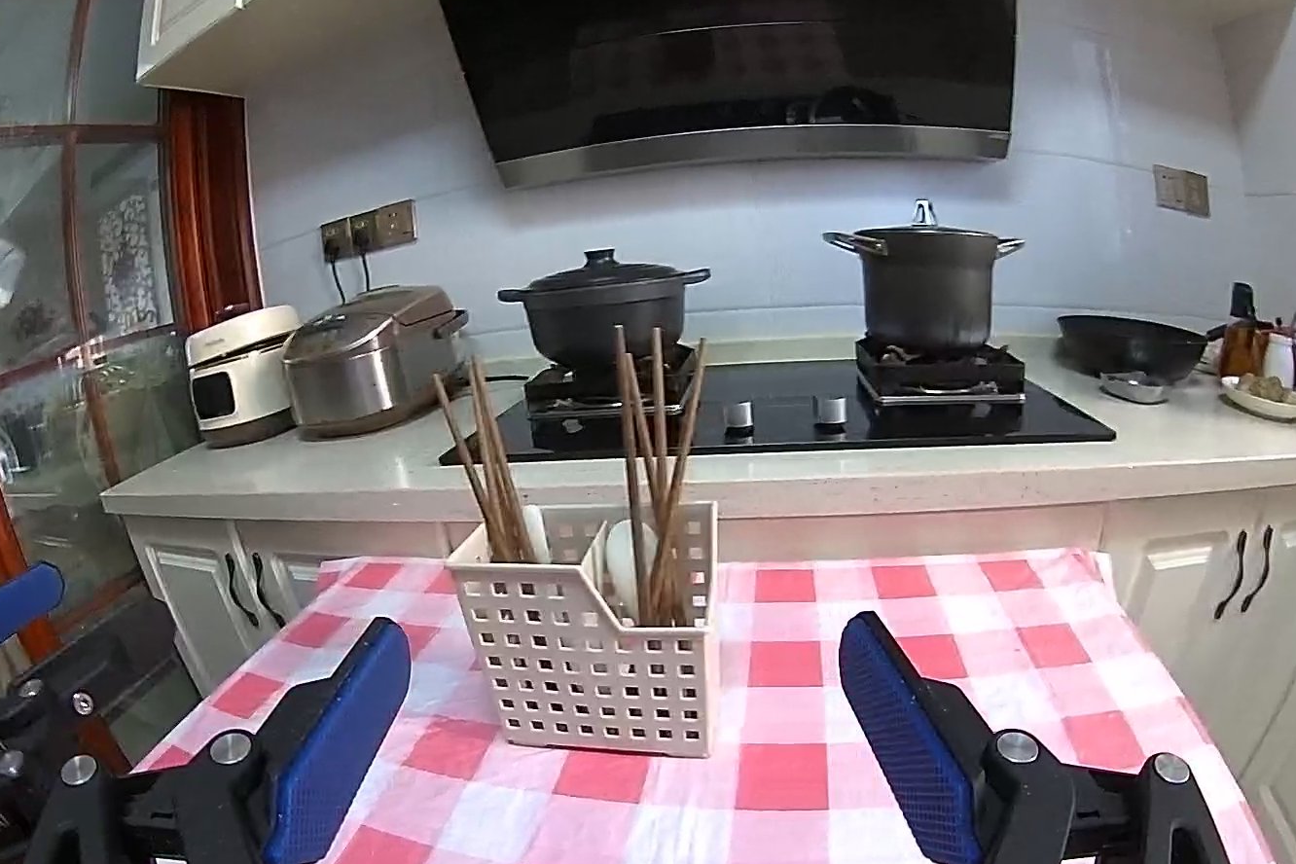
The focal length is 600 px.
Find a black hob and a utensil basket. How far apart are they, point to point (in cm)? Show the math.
Black hob: pixel (798, 414), depth ≈ 69.8 cm
Utensil basket: pixel (571, 673), depth ≈ 34.1 cm
Gap across the image ≈ 30.2 cm
Depth gap = 69.8 - 34.1 = 35.7 cm
Total distance = √(gap across the image² + depth gap²) = √(30.2² + 35.7²) = 46.8 cm
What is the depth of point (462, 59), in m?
0.79
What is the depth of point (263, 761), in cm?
7.1
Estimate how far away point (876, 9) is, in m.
0.65
